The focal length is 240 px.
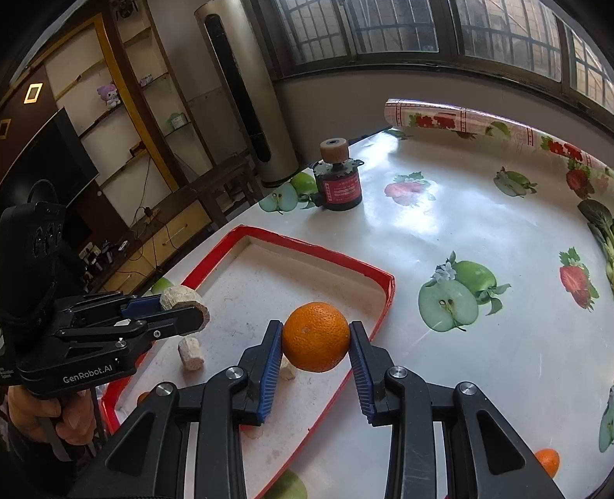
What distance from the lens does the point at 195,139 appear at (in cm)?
163.6

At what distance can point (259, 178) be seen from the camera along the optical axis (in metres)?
2.01

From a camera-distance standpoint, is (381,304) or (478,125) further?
(478,125)

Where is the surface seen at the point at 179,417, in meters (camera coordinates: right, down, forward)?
(-0.045, 0.057, 0.058)

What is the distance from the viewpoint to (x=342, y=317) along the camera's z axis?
113 mm

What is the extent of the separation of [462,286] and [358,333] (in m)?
0.15

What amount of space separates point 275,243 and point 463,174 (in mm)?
308

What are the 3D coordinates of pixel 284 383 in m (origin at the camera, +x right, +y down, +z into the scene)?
(-0.019, 0.110, 0.175)

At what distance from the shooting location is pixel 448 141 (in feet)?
1.23

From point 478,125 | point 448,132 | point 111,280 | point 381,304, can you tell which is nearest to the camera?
point 381,304

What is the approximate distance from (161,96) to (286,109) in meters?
1.07

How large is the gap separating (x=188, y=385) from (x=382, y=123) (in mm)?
1551

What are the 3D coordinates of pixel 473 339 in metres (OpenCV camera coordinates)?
(0.140, 0.073, 0.155)

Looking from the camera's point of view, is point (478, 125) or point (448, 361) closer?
point (448, 361)

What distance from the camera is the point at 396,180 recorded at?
1.099 feet

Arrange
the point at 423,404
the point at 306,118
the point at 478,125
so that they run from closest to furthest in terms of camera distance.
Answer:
the point at 423,404
the point at 478,125
the point at 306,118

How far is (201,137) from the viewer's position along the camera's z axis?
1.62 metres

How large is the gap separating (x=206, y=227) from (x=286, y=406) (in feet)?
5.69

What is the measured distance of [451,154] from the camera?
0.36m

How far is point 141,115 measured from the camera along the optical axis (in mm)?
1272

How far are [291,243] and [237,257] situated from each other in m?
0.09

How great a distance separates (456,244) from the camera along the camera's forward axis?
0.23 metres

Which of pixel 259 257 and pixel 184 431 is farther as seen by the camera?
pixel 259 257
